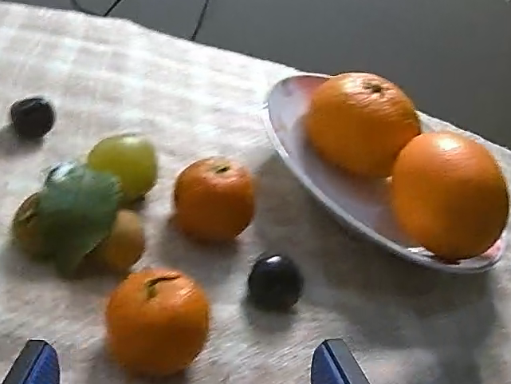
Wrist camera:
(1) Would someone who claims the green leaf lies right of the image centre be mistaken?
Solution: yes
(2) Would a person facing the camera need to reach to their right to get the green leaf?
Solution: yes
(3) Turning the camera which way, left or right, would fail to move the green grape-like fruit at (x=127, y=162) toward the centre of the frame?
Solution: right
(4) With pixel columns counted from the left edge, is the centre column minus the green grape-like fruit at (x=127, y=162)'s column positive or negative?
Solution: positive
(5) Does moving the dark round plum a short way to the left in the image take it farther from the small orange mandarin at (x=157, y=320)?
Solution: no
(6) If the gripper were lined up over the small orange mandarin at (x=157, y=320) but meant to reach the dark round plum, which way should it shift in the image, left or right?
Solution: right
